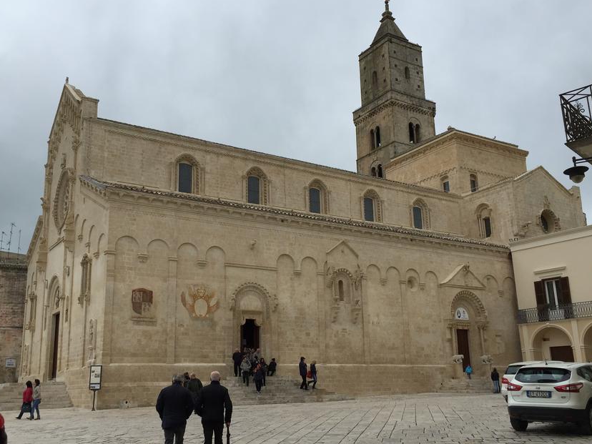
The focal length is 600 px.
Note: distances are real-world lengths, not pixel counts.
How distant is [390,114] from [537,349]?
22555 mm

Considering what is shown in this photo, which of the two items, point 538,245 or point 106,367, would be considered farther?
point 538,245

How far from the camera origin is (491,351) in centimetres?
3472

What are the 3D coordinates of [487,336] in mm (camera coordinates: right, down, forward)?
(11152, 6653, 34798)

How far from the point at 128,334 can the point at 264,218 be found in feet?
28.2

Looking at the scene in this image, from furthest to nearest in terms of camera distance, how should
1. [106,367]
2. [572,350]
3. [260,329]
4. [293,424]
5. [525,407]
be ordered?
[572,350] > [260,329] > [106,367] > [293,424] > [525,407]

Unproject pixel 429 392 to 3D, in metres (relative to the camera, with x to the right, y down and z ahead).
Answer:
(6.94, 8.90, 31.00)

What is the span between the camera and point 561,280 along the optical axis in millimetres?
34431

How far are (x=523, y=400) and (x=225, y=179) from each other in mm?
21569

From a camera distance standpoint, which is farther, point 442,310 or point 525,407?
point 442,310

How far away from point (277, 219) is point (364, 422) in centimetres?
1486

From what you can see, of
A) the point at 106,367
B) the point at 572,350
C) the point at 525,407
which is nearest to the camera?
the point at 525,407

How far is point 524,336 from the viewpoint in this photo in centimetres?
3536

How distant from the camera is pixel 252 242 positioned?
27814 mm

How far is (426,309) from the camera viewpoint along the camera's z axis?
32864mm

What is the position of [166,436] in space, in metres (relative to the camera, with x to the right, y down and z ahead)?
(-2.08, 3.43, 9.41)

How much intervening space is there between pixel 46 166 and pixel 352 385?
22.5 metres

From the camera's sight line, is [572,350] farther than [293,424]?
Yes

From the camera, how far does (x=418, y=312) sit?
32536 mm

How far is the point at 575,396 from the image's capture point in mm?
11953

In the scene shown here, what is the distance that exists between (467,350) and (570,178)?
24.9 meters

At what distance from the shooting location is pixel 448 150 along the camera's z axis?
41788 mm

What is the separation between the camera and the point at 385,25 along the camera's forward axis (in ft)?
174
